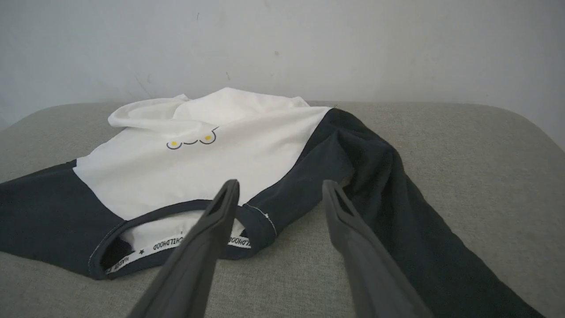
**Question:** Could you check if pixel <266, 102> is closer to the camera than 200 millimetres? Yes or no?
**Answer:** No.

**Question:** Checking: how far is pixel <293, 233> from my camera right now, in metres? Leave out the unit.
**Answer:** 0.202

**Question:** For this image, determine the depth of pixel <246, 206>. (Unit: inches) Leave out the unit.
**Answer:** 8.0

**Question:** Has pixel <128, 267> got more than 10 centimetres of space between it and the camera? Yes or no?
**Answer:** Yes.

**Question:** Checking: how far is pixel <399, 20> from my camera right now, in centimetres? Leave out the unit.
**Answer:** 37.5

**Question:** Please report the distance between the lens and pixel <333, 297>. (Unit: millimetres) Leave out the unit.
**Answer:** 168

